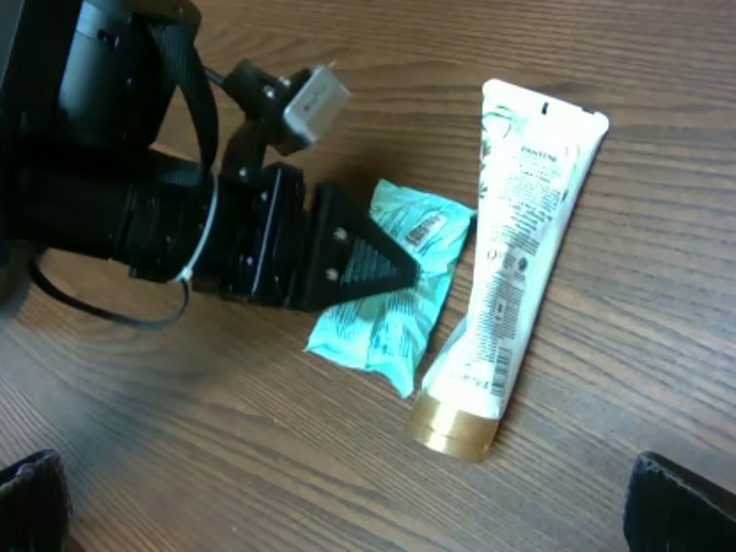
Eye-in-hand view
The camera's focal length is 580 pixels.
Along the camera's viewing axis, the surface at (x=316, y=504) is 38 cm out.
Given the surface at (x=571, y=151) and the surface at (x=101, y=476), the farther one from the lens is the surface at (x=101, y=476).
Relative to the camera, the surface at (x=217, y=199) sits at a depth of 27 cm.
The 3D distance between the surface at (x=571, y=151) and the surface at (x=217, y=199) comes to 20 cm.
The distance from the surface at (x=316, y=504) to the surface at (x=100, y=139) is 27 cm.
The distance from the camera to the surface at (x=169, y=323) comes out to 48 cm.
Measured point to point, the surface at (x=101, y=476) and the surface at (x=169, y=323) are 14 cm apart.
